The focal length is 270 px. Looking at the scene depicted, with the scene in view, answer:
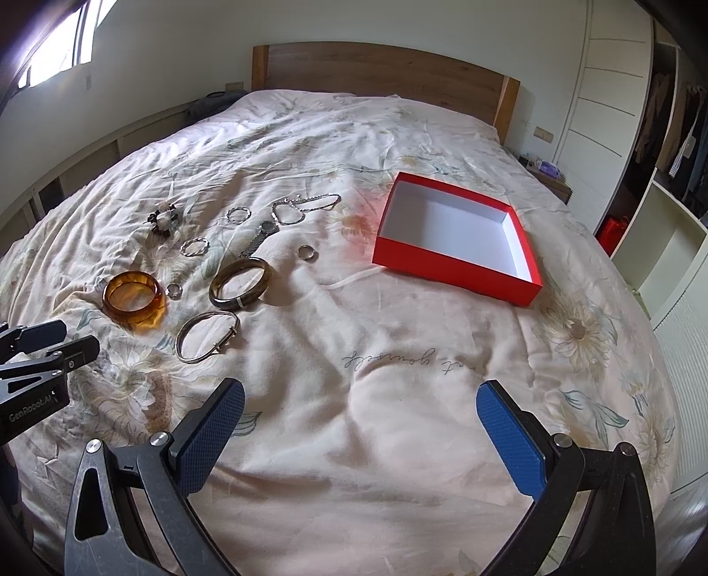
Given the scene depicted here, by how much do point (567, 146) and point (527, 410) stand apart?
7.273ft

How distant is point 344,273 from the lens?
0.305 m

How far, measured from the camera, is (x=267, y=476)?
145 mm

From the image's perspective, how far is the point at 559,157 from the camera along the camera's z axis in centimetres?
148.1

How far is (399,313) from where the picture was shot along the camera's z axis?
0.268 m

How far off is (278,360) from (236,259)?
6.28 inches

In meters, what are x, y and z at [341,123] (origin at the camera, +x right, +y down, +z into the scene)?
(-0.070, -0.663, 0.855)

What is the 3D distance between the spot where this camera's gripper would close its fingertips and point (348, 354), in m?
0.103

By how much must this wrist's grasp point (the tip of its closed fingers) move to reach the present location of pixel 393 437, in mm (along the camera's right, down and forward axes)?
(23, 61, 50)

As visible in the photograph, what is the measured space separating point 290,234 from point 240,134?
1.970 feet

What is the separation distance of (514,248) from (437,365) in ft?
0.852

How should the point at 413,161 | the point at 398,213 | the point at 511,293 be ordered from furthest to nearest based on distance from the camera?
the point at 413,161, the point at 398,213, the point at 511,293

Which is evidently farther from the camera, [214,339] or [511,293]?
[511,293]

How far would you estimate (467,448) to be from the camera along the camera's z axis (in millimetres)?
168

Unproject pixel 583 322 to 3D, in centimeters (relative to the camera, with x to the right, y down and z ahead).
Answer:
(31.0, 2.9, 28.6)

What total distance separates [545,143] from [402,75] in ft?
3.907

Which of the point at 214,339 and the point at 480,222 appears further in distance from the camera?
the point at 480,222

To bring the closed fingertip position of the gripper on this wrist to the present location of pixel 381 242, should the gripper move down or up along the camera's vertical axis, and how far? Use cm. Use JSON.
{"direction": "up", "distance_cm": 10.0}

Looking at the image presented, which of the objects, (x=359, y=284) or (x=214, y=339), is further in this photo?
(x=359, y=284)

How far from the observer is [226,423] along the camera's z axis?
86mm

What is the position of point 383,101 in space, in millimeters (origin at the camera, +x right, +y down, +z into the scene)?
(123, -1088, 1188)

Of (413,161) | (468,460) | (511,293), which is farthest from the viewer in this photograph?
(413,161)

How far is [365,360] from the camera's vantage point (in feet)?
0.742

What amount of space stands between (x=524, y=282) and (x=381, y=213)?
9.07 inches

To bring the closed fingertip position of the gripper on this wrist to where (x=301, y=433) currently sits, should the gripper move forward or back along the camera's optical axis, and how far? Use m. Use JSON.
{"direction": "forward", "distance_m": 0.048}

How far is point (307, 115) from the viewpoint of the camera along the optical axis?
941 mm

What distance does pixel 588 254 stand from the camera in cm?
39.7
